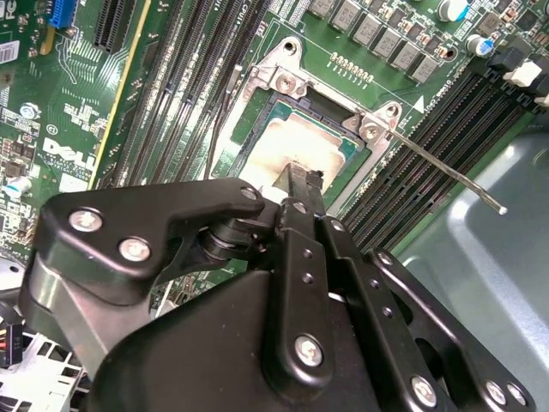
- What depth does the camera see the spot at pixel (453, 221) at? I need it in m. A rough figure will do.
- approx. 0.19 meters
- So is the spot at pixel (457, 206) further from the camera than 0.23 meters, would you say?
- no
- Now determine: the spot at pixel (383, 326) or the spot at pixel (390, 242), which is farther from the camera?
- the spot at pixel (390, 242)
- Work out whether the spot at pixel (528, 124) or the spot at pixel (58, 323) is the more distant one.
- the spot at pixel (528, 124)
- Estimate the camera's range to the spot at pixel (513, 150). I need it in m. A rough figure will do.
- approx. 0.17 meters
